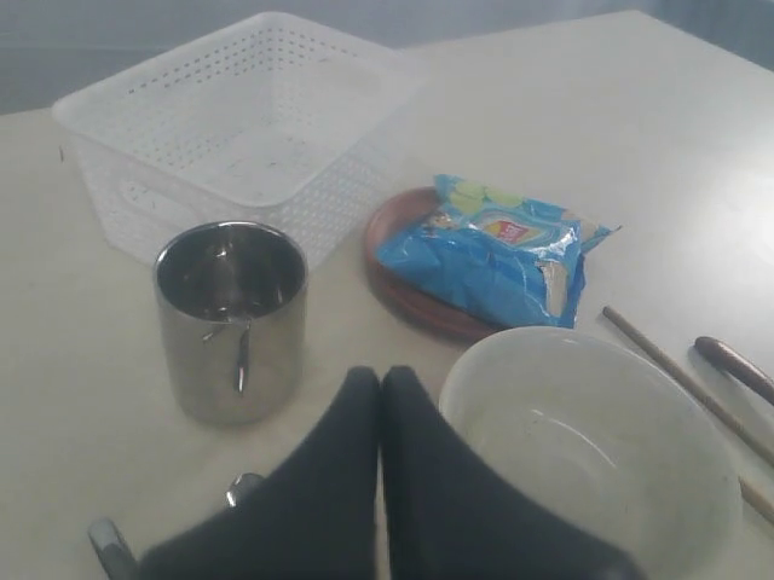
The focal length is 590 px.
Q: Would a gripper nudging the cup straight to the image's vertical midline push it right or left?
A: right
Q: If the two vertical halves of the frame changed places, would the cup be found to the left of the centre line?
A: no
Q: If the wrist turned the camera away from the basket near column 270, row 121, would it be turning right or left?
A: right
